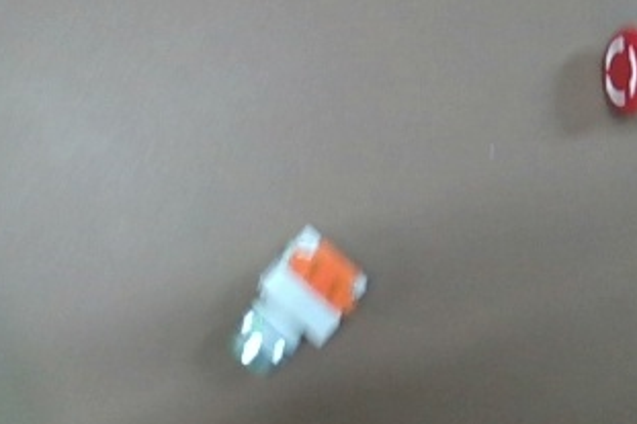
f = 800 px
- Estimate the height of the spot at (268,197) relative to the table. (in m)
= 0.000
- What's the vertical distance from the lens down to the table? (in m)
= 0.376
